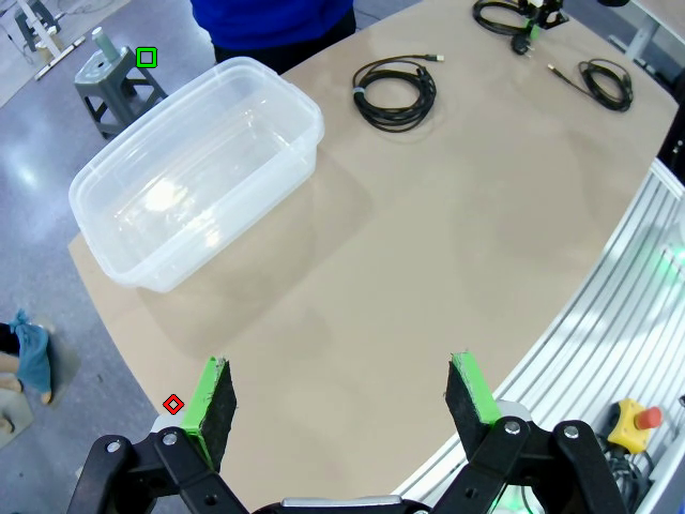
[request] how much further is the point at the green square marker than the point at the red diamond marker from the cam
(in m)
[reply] Roughly 1.539m.
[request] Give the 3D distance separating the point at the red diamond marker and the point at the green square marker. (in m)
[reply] Best guess: 2.372m.
